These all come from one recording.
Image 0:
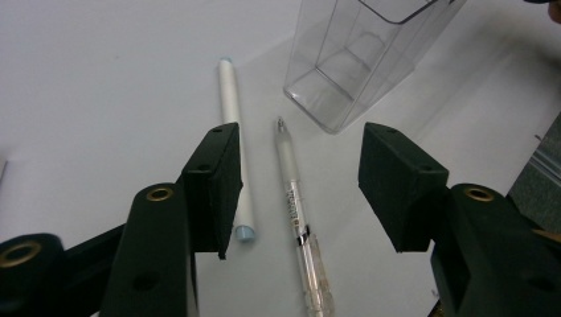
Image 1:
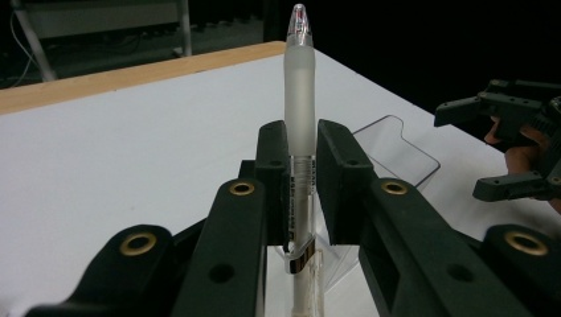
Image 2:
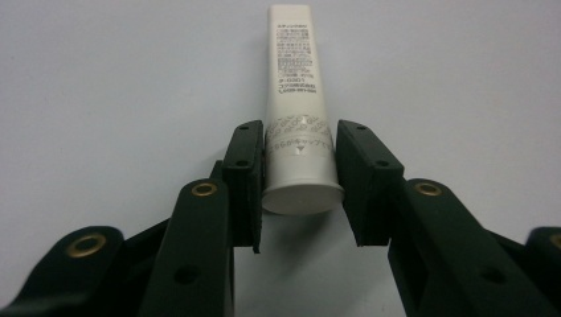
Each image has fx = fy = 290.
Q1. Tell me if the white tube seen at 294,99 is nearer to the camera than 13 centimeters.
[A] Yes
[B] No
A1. [A] Yes

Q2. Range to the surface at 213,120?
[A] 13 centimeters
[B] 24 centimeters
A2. [A] 13 centimeters

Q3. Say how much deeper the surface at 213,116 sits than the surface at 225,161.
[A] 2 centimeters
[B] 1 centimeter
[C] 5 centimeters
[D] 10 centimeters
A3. [C] 5 centimeters

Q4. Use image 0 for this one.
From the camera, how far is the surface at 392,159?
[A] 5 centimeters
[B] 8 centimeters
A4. [B] 8 centimeters

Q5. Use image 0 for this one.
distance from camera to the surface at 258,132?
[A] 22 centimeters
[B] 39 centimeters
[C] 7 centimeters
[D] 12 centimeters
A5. [A] 22 centimeters

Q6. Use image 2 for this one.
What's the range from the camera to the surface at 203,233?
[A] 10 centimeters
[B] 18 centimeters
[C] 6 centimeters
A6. [C] 6 centimeters

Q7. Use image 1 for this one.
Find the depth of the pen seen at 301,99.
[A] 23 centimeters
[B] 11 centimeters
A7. [B] 11 centimeters

